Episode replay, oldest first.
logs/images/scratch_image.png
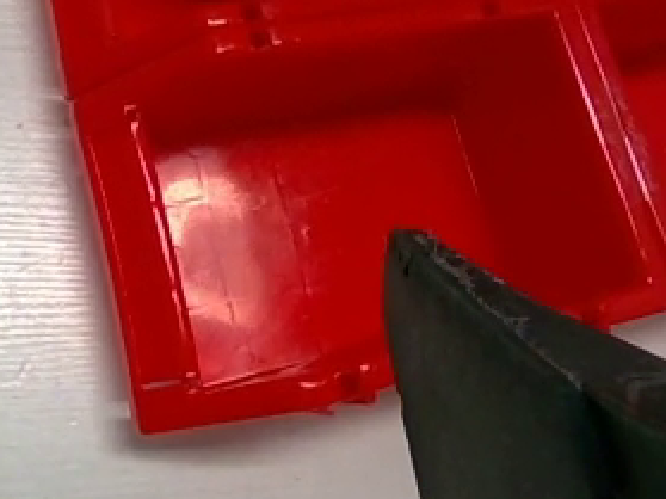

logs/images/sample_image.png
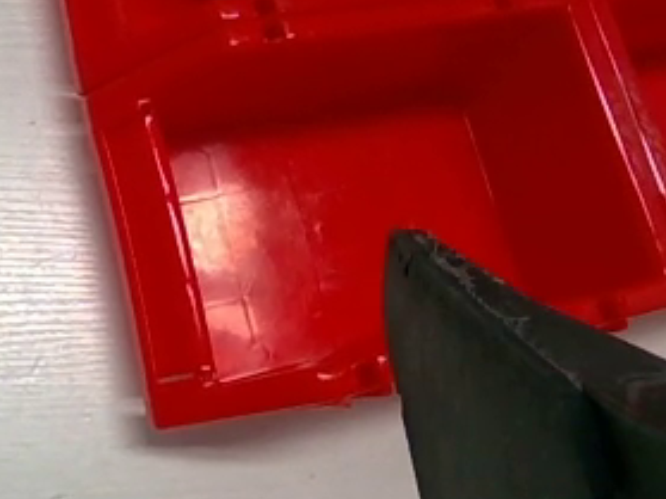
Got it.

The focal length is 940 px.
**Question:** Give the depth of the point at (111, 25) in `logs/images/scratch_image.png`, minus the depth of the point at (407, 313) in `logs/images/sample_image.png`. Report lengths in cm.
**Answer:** 17.5 centimeters

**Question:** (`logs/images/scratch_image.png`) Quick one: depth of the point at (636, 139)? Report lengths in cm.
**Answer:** 35.1 centimeters

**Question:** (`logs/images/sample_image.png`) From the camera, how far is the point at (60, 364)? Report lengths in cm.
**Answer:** 33.1 centimeters

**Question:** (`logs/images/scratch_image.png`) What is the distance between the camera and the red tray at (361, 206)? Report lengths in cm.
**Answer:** 39.1 centimeters

